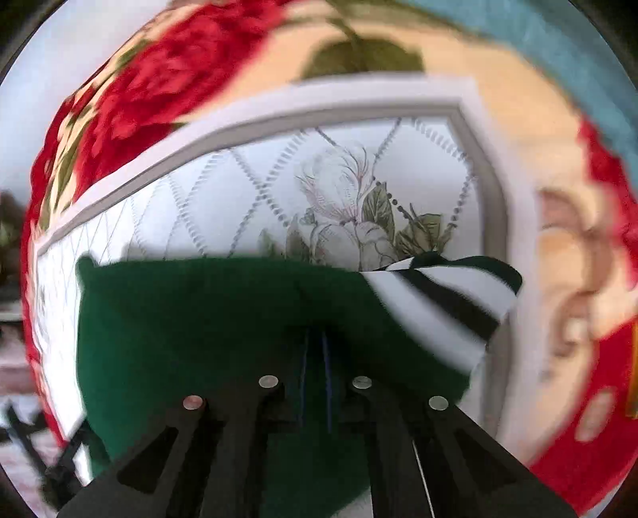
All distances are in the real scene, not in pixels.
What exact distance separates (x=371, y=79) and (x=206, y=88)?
198 mm

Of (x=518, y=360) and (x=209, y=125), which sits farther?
(x=209, y=125)

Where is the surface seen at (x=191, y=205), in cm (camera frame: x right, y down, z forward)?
(-12.2, -5.7, 19.6)

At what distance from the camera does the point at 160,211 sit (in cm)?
20.2

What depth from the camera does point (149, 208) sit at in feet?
0.67

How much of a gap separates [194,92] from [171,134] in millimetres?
67

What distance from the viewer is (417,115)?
0.552ft

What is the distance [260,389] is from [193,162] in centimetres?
22.2

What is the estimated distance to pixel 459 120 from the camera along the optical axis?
0.531ft

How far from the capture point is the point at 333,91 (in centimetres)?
18.1

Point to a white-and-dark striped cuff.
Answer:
[443, 302]

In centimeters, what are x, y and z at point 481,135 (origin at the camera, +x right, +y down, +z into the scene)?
(14.1, -11.8, 15.9)

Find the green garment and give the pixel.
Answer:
[199,319]

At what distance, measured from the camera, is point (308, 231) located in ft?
0.57

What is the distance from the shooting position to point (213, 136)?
198 millimetres

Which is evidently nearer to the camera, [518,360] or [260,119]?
[518,360]

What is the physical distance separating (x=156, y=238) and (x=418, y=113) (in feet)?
0.90

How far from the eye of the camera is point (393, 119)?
0.561 feet
